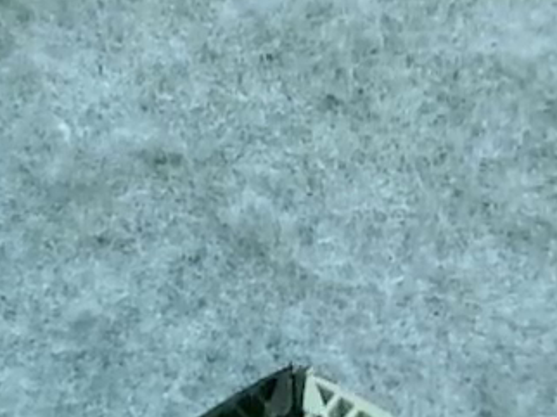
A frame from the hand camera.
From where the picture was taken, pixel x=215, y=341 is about 13.0 centimeters away.
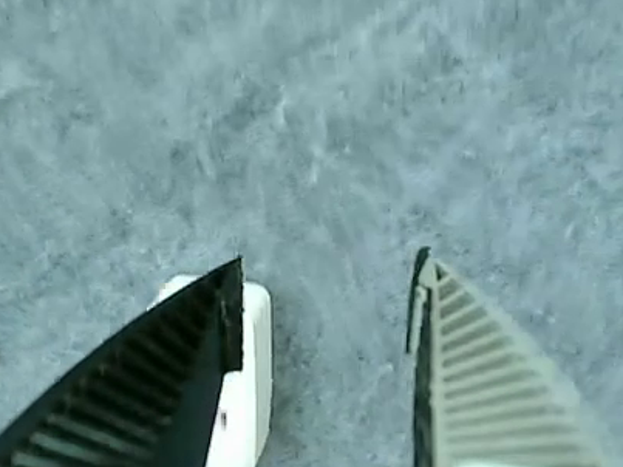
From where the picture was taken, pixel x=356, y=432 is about 21.8 centimeters away.
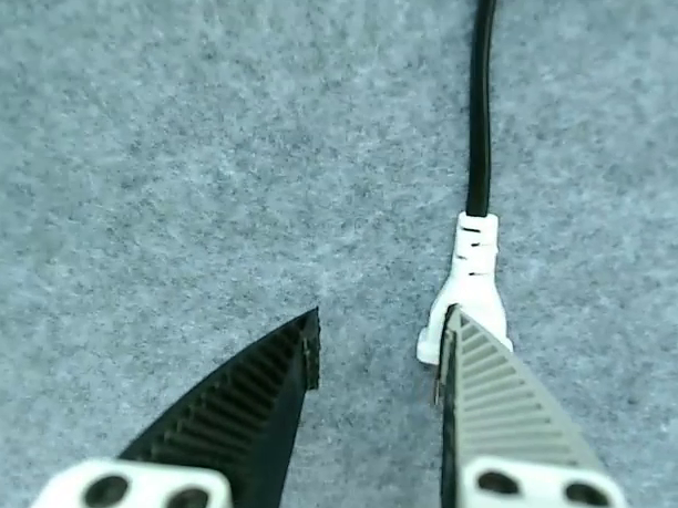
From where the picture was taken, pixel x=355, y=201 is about 11.7 centimeters away.
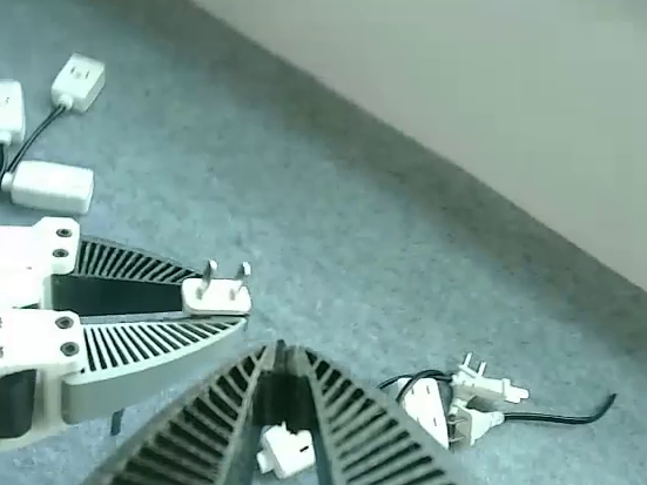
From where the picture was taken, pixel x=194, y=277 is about 20.3 centimeters away.
